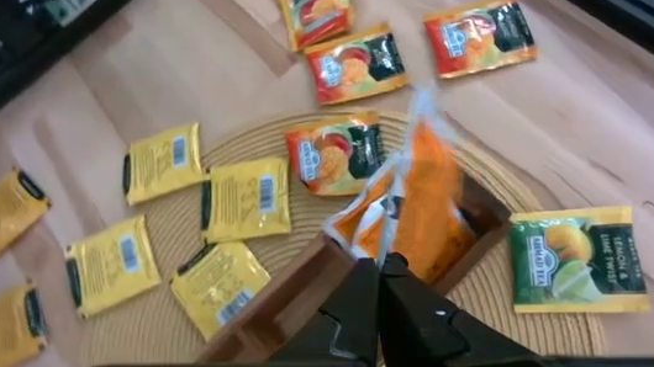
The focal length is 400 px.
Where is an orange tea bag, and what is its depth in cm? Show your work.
Location: (478, 33)
Edge pixels: (434, 50), (526, 24)
Apparent span = √((526 - 434)² + (50 - 24)²) = 96 px
True span ≈ 7.3 cm
Distance from the camera = focal length × true span / apparent span = 400 × 7.3 / 96 = 30.4 cm
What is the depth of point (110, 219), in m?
0.35
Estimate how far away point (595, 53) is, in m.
0.30
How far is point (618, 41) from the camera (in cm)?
29.5
